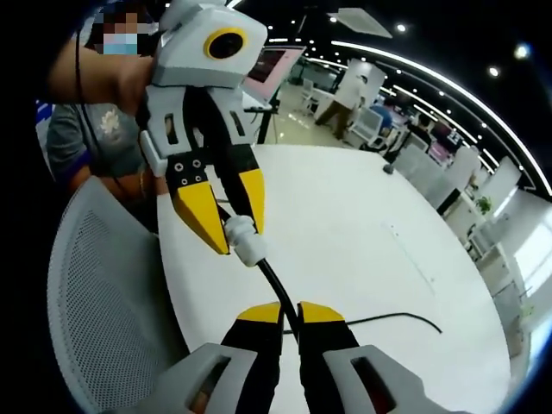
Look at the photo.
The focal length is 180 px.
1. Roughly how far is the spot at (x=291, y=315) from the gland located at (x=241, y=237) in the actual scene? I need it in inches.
2.3
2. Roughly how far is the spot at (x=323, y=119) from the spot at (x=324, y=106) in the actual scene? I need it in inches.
14.8
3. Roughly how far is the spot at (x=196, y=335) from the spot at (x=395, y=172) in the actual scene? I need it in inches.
46.6
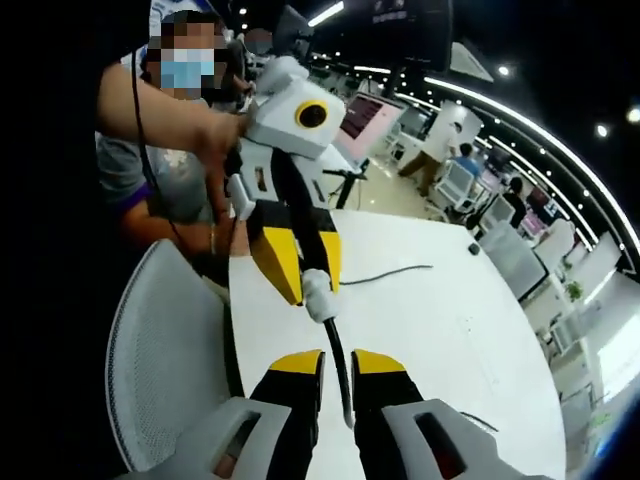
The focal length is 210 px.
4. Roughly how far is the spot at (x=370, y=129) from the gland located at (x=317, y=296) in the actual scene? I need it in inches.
23.4
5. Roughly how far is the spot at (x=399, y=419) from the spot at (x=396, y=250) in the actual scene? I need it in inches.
24.9
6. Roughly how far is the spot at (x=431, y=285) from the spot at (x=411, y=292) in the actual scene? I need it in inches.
4.1
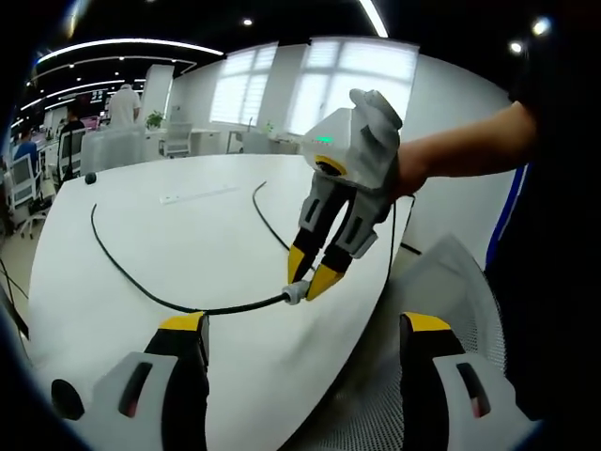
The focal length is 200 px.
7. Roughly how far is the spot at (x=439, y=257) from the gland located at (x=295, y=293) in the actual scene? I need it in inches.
12.7
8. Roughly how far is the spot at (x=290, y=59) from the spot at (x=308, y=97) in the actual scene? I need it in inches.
38.3
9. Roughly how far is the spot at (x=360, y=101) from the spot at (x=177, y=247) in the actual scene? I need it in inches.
15.5
